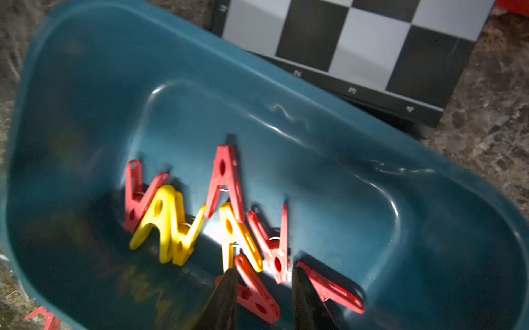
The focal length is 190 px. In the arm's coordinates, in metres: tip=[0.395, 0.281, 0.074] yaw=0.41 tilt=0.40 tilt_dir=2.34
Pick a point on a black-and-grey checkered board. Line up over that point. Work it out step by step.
Black-and-grey checkered board: pixel (384, 52)
Spot straight below the gripper: (272, 230)
Gap right in the image: about 0.061 m
Gap up in the image: about 0.109 m
Image right, in the arm's axes = (cos(yaw), sin(yaw)) = (cos(0.41), sin(0.41)) = (0.917, 0.399)
Image up, in the arm's axes = (-sin(yaw), cos(yaw)) = (-0.399, 0.917)
Move = gap right * image right + gap up * image up = 0.061 * (0.917, 0.399) + 0.109 * (-0.399, 0.917) = (0.012, 0.124) m
Target = tip + move = (0.395, 0.281) + (0.012, 0.124) = (0.407, 0.405) m
Distance to move = sqrt(0.012^2 + 0.124^2) = 0.125 m
Lined up to begin with (within 0.02 m)? 0.125 >= 0.02, so no
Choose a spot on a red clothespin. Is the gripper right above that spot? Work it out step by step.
Red clothespin: pixel (274, 248)
Spot straight below the gripper: (272, 230)
Gap right in the image: about 0.003 m
Gap up in the image: about -0.011 m
Image right, in the arm's axes = (cos(yaw), sin(yaw)) = (cos(0.41), sin(0.41)) = (0.917, 0.399)
Image up, in the arm's axes = (-sin(yaw), cos(yaw)) = (-0.399, 0.917)
Move = gap right * image right + gap up * image up = 0.003 * (0.917, 0.399) + (-0.011) * (-0.399, 0.917) = (0.007, -0.009) m
Target = tip + move = (0.395, 0.281) + (0.007, -0.009) = (0.402, 0.272) m
Distance to move = sqrt(0.007^2 + (-0.009)^2) = 0.011 m
Lined up (within 0.02 m)? 0.011 < 0.02, so yes
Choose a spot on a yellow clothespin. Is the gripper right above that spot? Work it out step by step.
Yellow clothespin: pixel (235, 233)
Spot straight below the gripper: (272, 230)
Gap right in the image: about -0.027 m
Gap up in the image: about 0.001 m
Image right, in the arm's axes = (cos(yaw), sin(yaw)) = (cos(0.41), sin(0.41)) = (0.917, 0.399)
Image up, in the arm's axes = (-sin(yaw), cos(yaw)) = (-0.399, 0.917)
Move = gap right * image right + gap up * image up = -0.027 * (0.917, 0.399) + 0.001 * (-0.399, 0.917) = (-0.025, -0.010) m
Target = tip + move = (0.395, 0.281) + (-0.025, -0.010) = (0.370, 0.271) m
Distance to move = sqrt((-0.025)^2 + (-0.010)^2) = 0.027 m
Lined up (within 0.02 m)? 0.027 >= 0.02, so no
